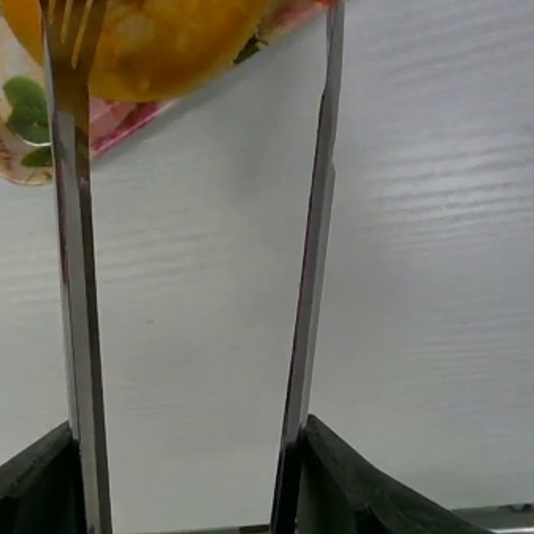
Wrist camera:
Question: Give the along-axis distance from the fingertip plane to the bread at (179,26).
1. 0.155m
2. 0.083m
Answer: 2

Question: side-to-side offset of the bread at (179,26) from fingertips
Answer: 0.003m to the left

